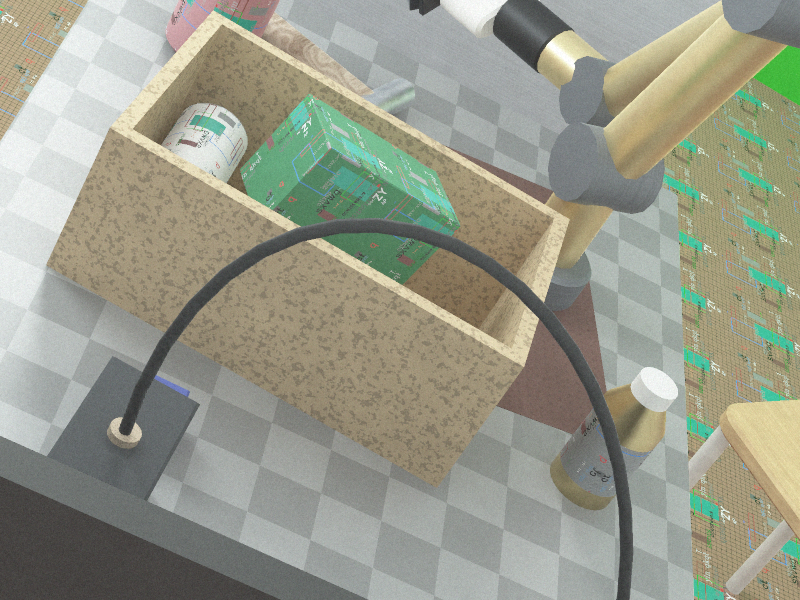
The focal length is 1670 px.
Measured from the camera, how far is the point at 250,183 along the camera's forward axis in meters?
1.114

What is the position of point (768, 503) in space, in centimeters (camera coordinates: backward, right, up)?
(-305.3, 67.4, -37.2)

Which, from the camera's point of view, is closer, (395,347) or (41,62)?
(395,347)

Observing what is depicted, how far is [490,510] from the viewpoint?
1.134 m

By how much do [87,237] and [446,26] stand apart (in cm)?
75.0

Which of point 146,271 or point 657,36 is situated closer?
point 146,271

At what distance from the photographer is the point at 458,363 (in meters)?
1.068

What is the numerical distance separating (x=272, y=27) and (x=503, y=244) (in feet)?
1.104

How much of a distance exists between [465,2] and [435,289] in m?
0.352

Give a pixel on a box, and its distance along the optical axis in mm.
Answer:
[349, 184], 1083 mm

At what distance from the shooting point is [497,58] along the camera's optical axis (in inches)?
69.37

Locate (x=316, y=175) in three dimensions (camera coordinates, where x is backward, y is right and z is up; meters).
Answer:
(-1.071, -0.054, 0.080)

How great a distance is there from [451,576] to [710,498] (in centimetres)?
198.9

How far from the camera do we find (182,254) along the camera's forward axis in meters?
1.074

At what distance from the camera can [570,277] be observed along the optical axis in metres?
1.335

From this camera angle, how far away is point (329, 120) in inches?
43.08

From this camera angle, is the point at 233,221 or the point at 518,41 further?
the point at 518,41

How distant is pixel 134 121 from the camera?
105.5 centimetres
